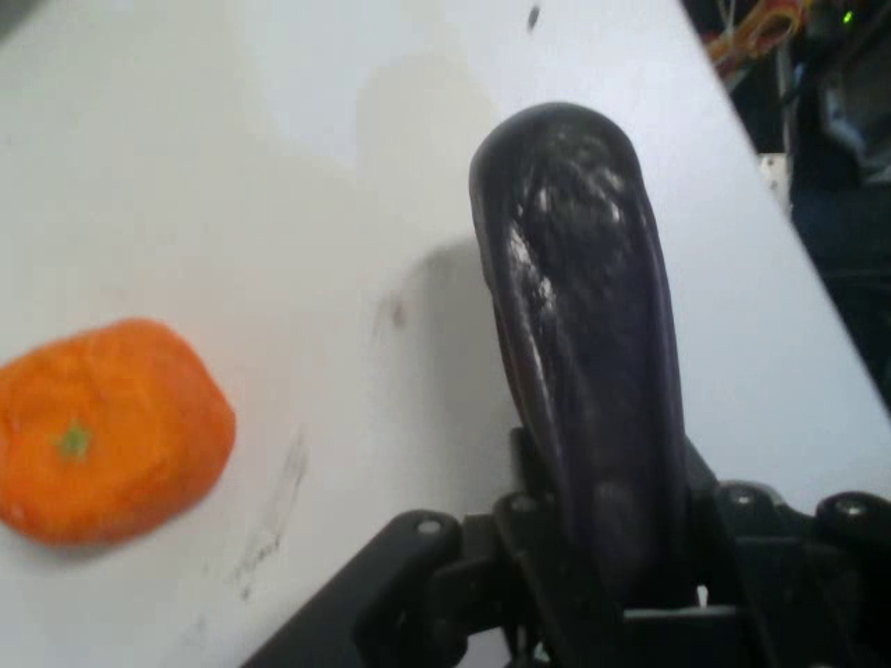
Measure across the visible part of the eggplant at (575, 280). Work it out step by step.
Actual size ≈ 9.3 cm
Edge pixels: (541, 105), (636, 584)
Size in the image = √((636 − 541)² + (584 − 105)²) = 488 px
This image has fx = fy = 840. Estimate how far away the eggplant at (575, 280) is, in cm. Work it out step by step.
Depth = focal length × actual size / size in the image = 840 × 9.3 / 488 = 16.0 cm
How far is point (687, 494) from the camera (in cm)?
15.3
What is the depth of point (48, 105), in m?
0.256
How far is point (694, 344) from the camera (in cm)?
26.3
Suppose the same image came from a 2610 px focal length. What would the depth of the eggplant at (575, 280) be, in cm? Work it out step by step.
Depth = focal length × actual size / size in the image = 2610 × 9.3 / 488 = 49.7 cm
